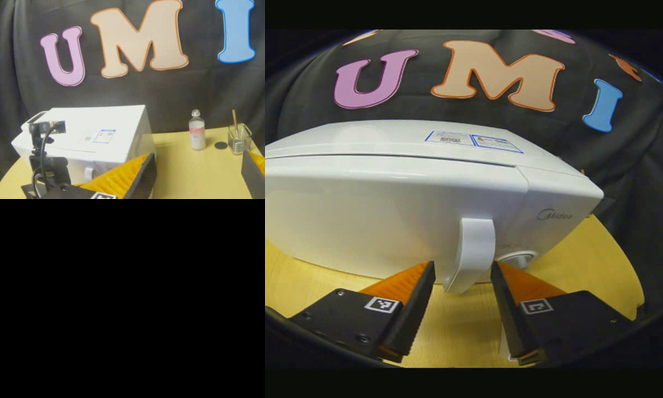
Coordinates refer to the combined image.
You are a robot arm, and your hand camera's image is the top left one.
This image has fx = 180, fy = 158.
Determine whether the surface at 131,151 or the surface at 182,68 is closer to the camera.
The surface at 131,151 is closer to the camera.
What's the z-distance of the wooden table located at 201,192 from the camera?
The camera is 43.0 cm from the wooden table located at 201,192.
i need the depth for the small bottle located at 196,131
58.4 cm, roughly.
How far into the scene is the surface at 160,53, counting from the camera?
It's 62.0 cm away.
